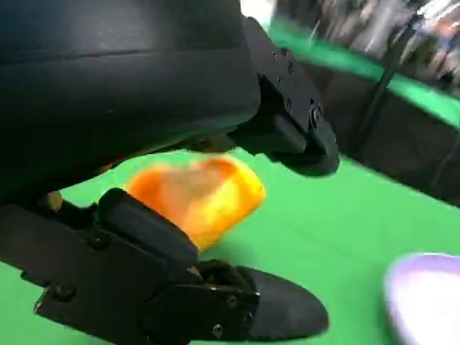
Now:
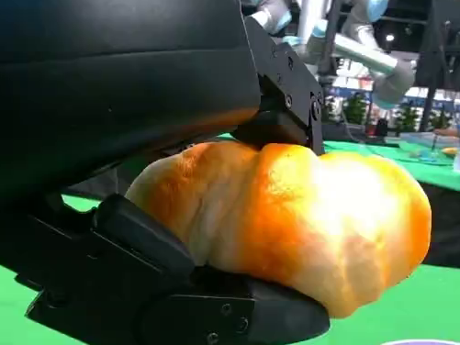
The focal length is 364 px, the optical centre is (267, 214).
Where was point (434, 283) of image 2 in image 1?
out of view
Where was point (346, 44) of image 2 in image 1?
out of view
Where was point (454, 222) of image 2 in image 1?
out of view
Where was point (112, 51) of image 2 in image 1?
on the gripper
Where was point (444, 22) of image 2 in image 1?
out of view
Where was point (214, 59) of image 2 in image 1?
on the gripper
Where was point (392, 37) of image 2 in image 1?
out of view
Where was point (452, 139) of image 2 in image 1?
out of view
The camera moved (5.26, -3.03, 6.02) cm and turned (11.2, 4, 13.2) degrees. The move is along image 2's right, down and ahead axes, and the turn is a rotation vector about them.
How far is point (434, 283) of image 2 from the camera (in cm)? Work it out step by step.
Same point in image 1: out of view, so can't triangulate
Depth by eye ≈ 45.0 cm
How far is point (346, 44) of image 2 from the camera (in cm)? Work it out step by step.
Same point in image 1: out of view, so can't triangulate
Depth by eye ≈ 147.2 cm
